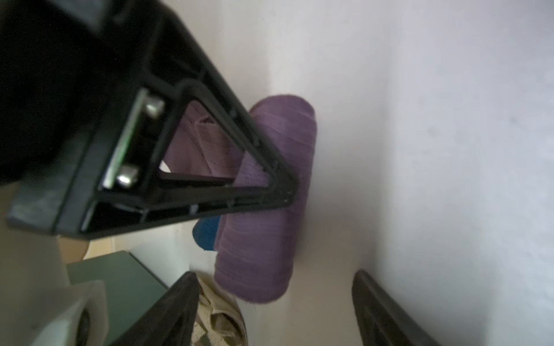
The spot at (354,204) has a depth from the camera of 0.095 m.
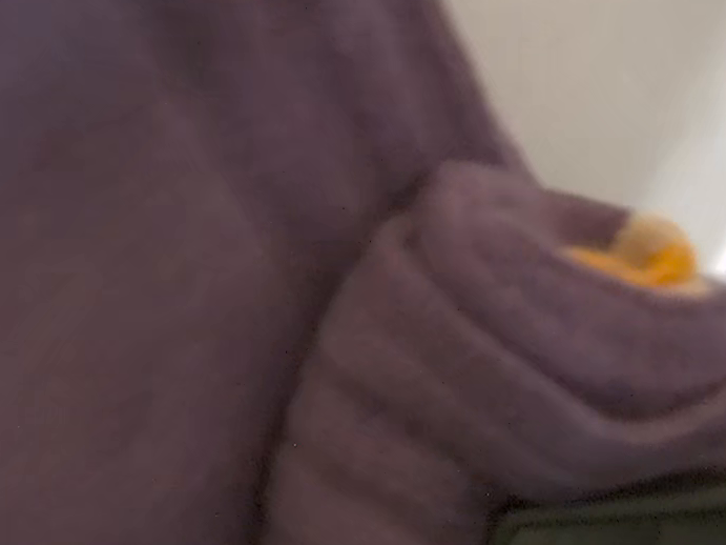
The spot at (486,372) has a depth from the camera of 0.071 m.
